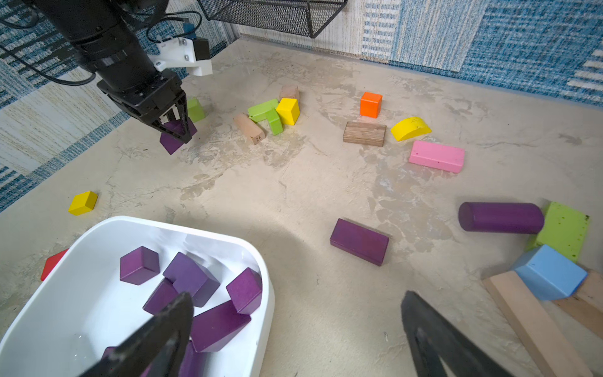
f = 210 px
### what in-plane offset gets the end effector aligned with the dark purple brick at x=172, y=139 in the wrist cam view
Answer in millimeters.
200 mm left, 1 mm up

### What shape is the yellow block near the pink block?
It is a curved, arch-like shape.

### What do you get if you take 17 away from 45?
Twenty-eight

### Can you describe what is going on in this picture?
A black robot arm is gripping a small block above a table scattered with colorful toy blocks. A white container in the foreground already holds several blocks, all of them purple. Patterned blue and white material and a black mesh basket are visible at the back.

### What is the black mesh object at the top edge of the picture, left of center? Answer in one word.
Basket

